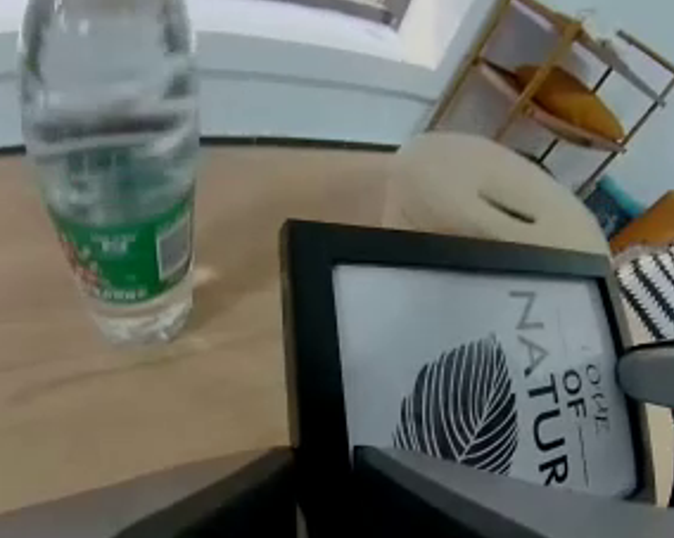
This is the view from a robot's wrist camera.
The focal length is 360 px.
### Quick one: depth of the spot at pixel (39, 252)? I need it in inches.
9.3 in

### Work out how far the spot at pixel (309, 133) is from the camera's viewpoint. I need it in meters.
1.080 m

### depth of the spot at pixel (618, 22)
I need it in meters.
1.104 m

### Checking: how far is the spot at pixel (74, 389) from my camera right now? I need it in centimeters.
19.4 cm

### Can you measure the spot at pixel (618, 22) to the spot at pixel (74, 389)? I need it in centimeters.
195.1 cm

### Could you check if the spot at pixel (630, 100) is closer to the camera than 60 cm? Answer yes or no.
no

